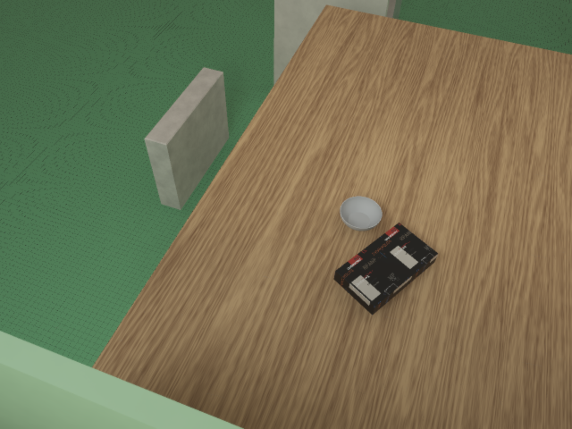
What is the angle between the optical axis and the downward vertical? 40 degrees
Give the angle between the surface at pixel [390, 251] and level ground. 0 degrees
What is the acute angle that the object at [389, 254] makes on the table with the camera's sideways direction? 41 degrees
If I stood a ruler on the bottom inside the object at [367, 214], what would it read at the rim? 2.9 cm
